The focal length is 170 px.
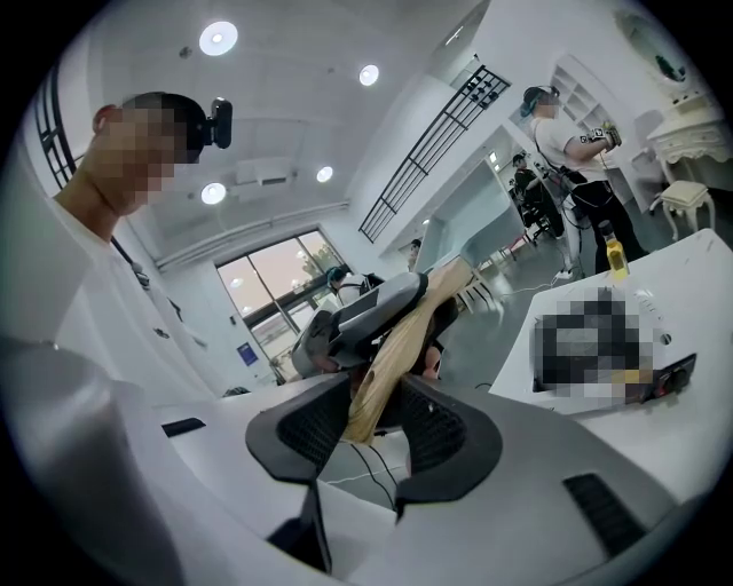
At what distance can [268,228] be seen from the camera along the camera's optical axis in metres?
4.33

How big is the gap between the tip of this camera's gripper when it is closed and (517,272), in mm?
3430

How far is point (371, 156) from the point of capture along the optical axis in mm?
4361

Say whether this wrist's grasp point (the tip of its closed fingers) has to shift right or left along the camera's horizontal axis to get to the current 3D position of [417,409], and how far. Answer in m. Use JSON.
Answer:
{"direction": "right", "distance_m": 0.029}

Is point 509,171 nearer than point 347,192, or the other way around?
point 509,171

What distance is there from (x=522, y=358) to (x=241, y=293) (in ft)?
15.91

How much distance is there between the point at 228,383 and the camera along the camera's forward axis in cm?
248.9

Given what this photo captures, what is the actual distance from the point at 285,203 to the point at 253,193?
3.274 feet

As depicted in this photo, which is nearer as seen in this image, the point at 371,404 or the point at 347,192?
the point at 371,404

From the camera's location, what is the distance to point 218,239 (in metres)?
3.32

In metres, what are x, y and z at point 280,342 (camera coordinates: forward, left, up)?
(3.592, 2.137, -1.195)

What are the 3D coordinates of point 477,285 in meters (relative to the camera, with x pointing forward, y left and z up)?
(2.511, -1.647, 0.082)

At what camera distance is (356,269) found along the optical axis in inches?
201.57

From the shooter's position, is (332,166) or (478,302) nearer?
(478,302)

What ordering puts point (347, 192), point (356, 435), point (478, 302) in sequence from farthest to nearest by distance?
point (347, 192) → point (478, 302) → point (356, 435)

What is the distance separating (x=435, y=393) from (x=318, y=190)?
19.120 feet

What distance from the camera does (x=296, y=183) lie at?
402.4 centimetres

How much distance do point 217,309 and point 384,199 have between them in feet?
17.13

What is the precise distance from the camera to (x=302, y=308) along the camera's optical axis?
4260 mm

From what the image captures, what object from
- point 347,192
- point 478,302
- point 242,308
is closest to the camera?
point 478,302

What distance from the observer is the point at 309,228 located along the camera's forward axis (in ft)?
17.12

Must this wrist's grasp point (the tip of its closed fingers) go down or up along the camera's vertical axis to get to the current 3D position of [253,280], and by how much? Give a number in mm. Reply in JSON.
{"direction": "up", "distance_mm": 301}

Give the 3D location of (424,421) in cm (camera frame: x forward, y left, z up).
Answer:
(7.1, -2.5, -6.4)

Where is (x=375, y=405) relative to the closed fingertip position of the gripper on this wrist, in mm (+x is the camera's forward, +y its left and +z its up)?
(-17, -8, -14)

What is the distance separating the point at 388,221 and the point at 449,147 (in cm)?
265.2

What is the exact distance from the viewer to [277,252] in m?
4.53

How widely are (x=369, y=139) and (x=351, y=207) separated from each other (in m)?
2.32
